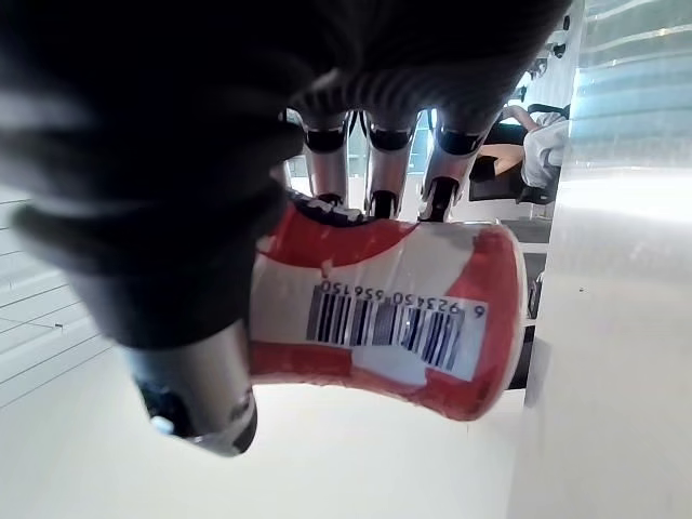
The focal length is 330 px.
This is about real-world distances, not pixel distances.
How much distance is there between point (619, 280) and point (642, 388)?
9.2 centimetres

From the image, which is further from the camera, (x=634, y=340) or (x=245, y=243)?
(x=634, y=340)

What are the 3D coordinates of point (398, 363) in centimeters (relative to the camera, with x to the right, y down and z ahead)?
(1.8, 2.8, 9.7)

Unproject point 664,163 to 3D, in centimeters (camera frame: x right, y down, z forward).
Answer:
(22.5, -7.3, 22.2)

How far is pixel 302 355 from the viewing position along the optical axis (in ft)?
0.313

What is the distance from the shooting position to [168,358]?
0.062 metres

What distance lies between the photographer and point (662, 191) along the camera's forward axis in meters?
0.222

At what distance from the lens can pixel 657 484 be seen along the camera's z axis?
0.205 metres

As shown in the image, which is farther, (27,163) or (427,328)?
(427,328)

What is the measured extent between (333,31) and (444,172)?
9.0 centimetres

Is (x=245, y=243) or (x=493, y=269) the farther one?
(x=493, y=269)

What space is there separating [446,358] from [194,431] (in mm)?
69

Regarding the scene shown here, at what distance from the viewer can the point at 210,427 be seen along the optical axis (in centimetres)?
7.7

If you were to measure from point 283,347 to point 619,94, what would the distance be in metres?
0.378

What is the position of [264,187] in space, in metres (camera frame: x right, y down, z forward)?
(-0.014, -0.016, 0.064)

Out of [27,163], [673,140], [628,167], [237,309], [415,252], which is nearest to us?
[27,163]

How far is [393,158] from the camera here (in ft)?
0.479

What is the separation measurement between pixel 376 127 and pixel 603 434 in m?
0.341

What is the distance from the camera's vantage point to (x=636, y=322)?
249mm

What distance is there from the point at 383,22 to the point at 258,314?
0.254 feet

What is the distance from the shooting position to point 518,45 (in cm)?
7.6

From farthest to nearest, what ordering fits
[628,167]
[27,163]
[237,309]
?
[628,167] > [237,309] > [27,163]

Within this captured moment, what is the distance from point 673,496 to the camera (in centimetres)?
18.8
